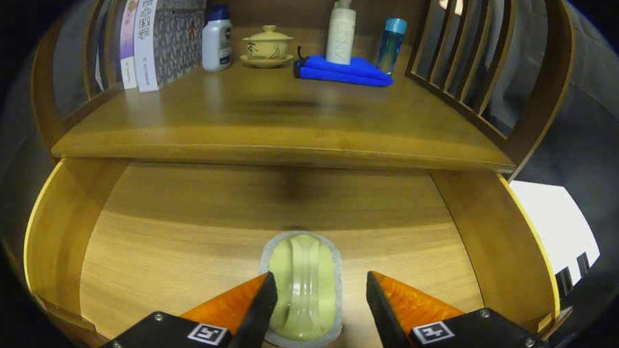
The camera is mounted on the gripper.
Operator: How far from the camera would you say the point at (308, 301) is? Report lengths in m. Leave out the unit.
Robot: 0.134
Operator: How far from the camera would you say the point at (164, 98) is? Report lengths in m. Leave out the unit.
Robot: 0.211
Operator: How far from the camera would you say the point at (304, 342) is? Report lengths in m. Leave out the unit.
Robot: 0.120
Operator: How far from the camera would you say the point at (166, 130) is? Report lengths in m. Leave out the unit.
Robot: 0.156
